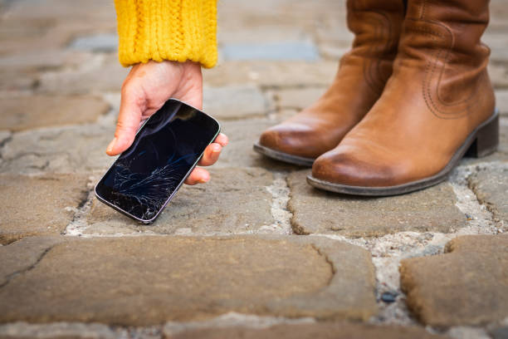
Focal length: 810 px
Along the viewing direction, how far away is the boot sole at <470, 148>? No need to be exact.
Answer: The depth of the boot sole at <470, 148> is 985 mm.
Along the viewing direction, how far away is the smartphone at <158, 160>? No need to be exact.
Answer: The depth of the smartphone at <158, 160> is 832 mm.
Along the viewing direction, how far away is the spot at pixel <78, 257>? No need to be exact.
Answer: The depth of the spot at pixel <78, 257> is 748 mm.
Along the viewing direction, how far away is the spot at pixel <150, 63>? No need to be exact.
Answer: The depth of the spot at pixel <150, 63> is 841 mm.
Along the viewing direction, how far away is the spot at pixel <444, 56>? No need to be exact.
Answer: The depth of the spot at pixel <444, 56> is 911 mm.
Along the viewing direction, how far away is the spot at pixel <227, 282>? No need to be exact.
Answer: The depth of the spot at pixel <227, 282> is 707 mm.
